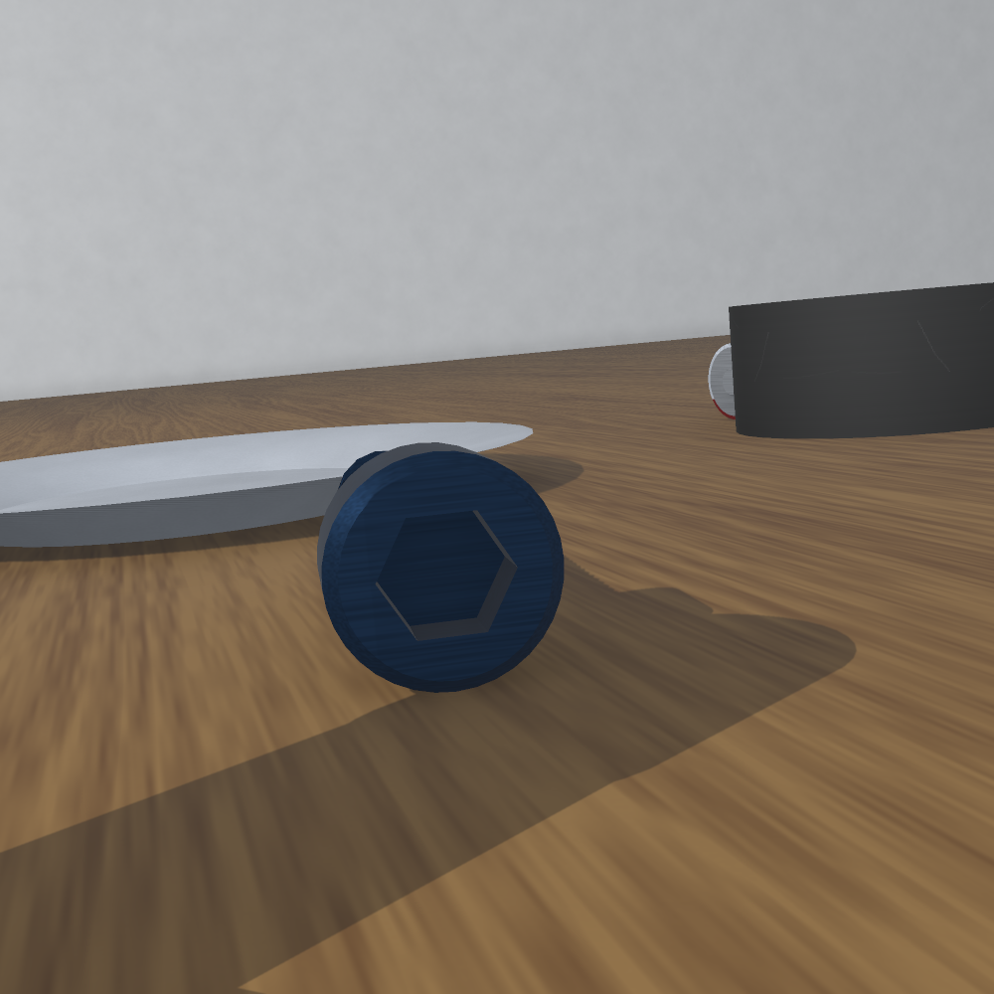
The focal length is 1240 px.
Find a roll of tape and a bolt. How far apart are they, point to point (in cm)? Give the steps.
Roll of tape: pixel (865, 364), depth ≈ 41.5 cm
Bolt: pixel (438, 567), depth ≈ 16.3 cm
Offset across the image ≈ 14.2 cm
Depth offset = 41.5 − 16.3 = 25.2 cm
Straight-line distance = √(offset across the image² + depth offset²) = √(14.2² + 25.2²) = 28.9 cm
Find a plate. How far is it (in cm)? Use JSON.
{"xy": [199, 476], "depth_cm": 44.3}
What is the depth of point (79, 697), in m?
0.172
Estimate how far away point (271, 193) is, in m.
2.642
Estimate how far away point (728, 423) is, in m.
0.518
